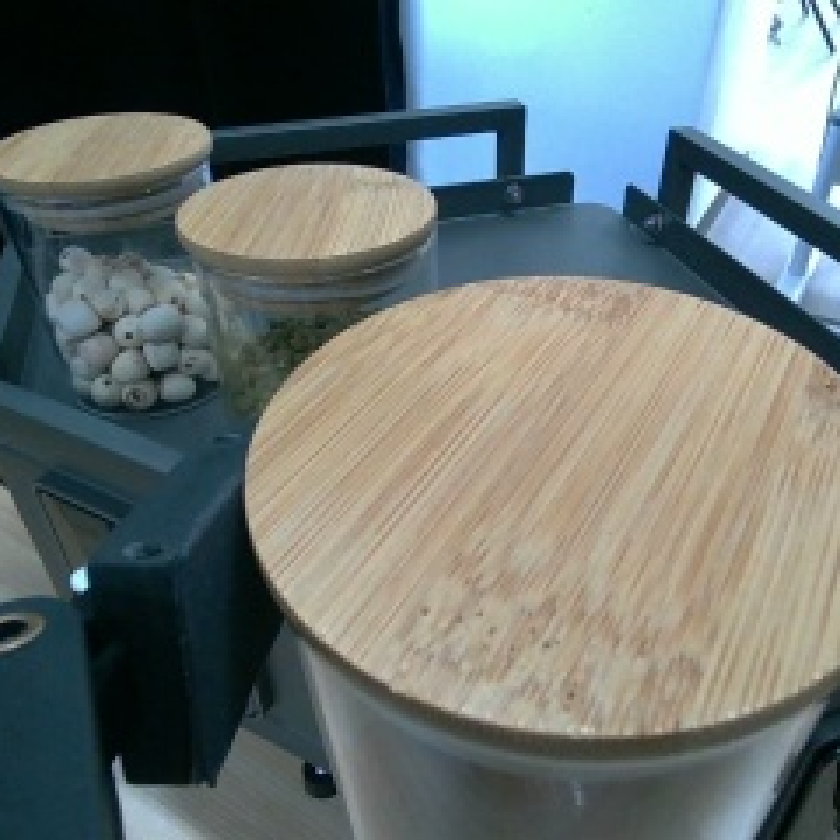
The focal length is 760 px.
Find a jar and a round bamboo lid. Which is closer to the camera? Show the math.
Jar: pixel (309, 236), depth: about 18.3 cm
Round bamboo lid: pixel (582, 512), depth: about 6.1 cm
Comparison: 6.1 < 18.3
Answer: round bamboo lid
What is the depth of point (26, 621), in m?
0.063
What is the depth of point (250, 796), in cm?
29.1
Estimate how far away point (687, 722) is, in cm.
4.8
